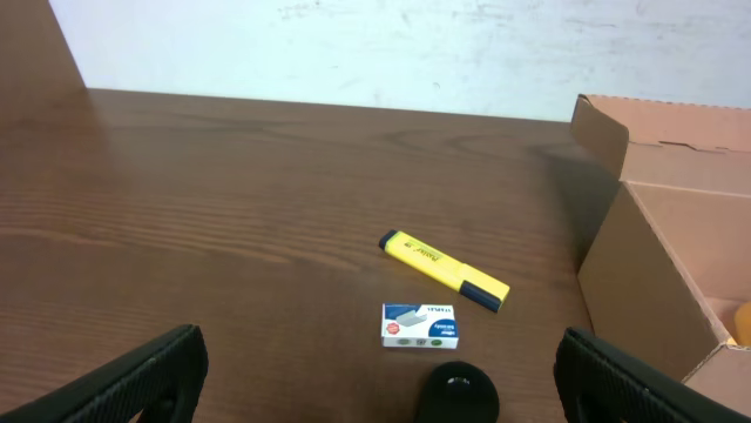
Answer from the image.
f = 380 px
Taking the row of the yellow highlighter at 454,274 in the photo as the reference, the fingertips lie below it.
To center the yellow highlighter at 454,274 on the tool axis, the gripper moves 6.2 cm right and 11.0 cm down.
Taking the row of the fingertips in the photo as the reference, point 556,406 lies below it.
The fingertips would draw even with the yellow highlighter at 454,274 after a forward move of 18.7 cm.
